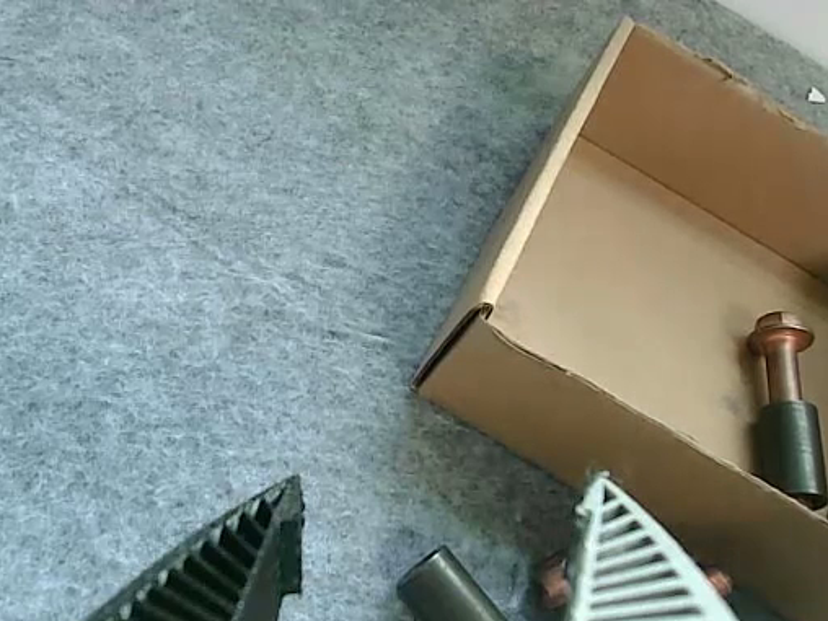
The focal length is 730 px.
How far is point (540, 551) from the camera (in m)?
0.219
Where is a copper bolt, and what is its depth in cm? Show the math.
Pixel: (776, 338)
Edges: (769, 394), (786, 313)
Size in pixels = √((786 − 769)² + (394 − 313)²) = 83 px
Actual size ≈ 3.0 cm
Distance from the camera = focal length × actual size ÷ size in pixels = 730 × 3.0 ÷ 83 = 26.4 cm
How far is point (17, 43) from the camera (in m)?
0.255
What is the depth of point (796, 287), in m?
0.294
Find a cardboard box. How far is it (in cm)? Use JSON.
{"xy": [675, 212], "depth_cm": 29.4}
